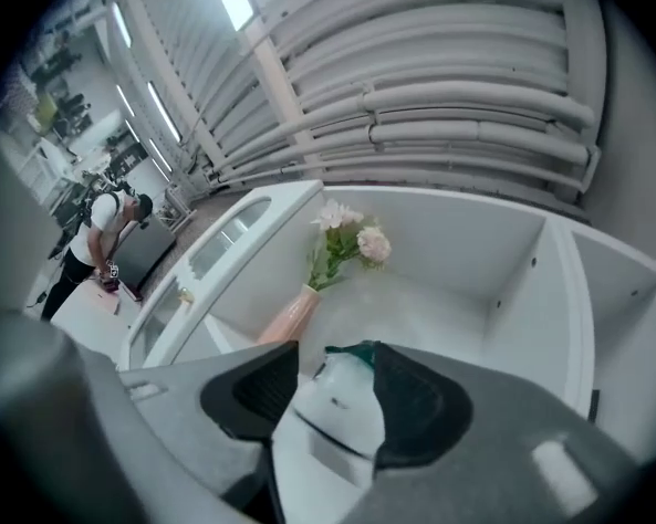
1. How much distance separates the camera from the surface at (367, 181) (mm)?
1056mm.
2. So how far away from us is the surface at (343, 179) in this picture (mm)?
1190mm.
3. in the picture how much farther away the surface at (391, 182) is than the surface at (353, 213)
I need it in mm.
682mm.
4. What distance is the surface at (361, 154) from the camera at (mm)?
945mm.
